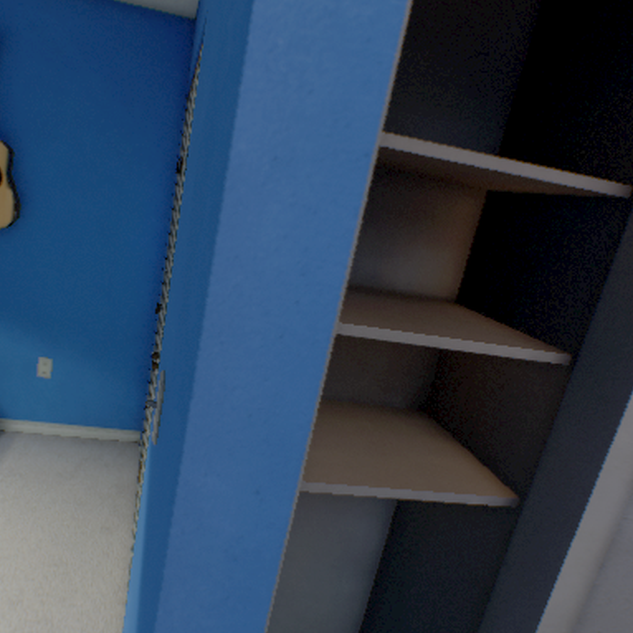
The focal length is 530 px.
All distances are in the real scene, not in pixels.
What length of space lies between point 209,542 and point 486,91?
1198 mm

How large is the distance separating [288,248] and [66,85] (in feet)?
9.38

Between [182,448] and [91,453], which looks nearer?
[182,448]

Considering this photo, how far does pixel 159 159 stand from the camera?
9.66 ft

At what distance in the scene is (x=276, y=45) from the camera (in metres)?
0.42

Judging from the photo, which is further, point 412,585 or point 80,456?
point 80,456

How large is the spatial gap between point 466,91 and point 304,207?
39.4 inches

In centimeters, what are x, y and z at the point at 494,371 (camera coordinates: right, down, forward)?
(39, 13, 124)

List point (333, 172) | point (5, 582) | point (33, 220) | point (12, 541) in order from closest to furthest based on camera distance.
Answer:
point (333, 172) → point (5, 582) → point (12, 541) → point (33, 220)

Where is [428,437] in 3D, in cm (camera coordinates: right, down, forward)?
(26, 30, 131)

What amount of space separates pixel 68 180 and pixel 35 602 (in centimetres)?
212

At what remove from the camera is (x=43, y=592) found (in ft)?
6.49

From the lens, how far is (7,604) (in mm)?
1878

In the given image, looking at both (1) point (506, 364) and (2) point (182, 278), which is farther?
(1) point (506, 364)

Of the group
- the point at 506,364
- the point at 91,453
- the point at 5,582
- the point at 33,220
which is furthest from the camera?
the point at 91,453

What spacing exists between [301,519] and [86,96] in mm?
2480

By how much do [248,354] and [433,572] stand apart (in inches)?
43.3

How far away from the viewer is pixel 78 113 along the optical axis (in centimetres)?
277

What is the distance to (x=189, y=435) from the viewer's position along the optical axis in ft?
1.59

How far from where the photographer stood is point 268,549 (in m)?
0.54

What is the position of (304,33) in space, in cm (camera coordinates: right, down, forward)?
(-1, -22, 43)

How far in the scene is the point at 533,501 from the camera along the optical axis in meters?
1.02

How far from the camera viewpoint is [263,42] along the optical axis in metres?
0.42
